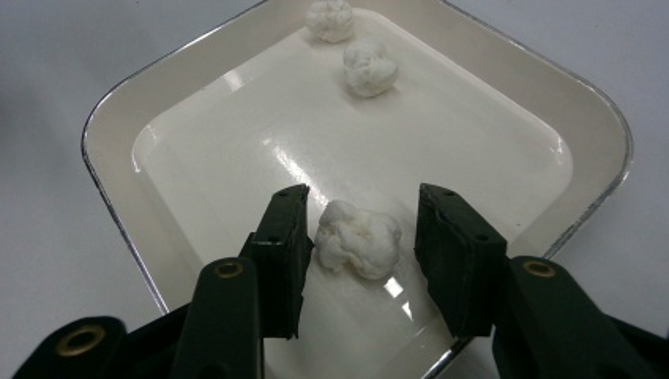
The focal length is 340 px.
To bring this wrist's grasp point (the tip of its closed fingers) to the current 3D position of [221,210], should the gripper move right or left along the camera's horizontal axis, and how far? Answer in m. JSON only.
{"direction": "left", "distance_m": 0.050}

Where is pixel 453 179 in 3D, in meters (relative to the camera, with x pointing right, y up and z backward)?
(0.043, 0.003, -0.122)

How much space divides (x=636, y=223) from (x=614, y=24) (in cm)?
9.9

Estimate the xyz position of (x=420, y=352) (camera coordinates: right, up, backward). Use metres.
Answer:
(0.023, -0.043, -0.090)

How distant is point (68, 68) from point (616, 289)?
0.822ft

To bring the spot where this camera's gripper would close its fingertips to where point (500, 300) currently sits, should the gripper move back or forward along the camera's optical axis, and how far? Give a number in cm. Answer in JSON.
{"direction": "back", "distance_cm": 4.6}

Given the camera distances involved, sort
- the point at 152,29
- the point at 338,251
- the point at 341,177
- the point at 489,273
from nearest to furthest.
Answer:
1. the point at 489,273
2. the point at 338,251
3. the point at 341,177
4. the point at 152,29

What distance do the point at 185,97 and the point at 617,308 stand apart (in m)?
0.176

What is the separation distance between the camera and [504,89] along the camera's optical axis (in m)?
0.136

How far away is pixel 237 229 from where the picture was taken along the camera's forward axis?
0.121 m

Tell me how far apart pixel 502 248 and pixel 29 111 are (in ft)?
0.683

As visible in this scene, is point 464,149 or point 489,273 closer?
point 489,273

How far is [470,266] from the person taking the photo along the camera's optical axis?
66 mm

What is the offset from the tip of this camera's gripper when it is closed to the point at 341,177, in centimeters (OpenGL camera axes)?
(-0.6, 1.1, -1.4)

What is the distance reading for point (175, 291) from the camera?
10.6 cm

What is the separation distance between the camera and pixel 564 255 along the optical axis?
0.356 ft

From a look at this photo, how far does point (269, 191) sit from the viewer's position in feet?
0.415

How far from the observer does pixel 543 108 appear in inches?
5.02

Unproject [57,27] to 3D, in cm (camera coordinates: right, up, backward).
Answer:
(-15.6, 9.1, -19.3)

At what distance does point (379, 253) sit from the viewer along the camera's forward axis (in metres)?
0.097

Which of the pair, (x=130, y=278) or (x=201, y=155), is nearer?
(x=130, y=278)

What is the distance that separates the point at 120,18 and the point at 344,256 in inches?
7.58

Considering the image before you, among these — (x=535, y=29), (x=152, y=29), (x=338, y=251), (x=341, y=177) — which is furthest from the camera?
(x=152, y=29)

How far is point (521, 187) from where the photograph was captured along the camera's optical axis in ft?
0.386

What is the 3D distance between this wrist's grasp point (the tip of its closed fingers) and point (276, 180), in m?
0.036

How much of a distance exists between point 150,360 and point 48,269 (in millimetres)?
95

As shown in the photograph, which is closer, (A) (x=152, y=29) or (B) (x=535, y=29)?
(B) (x=535, y=29)
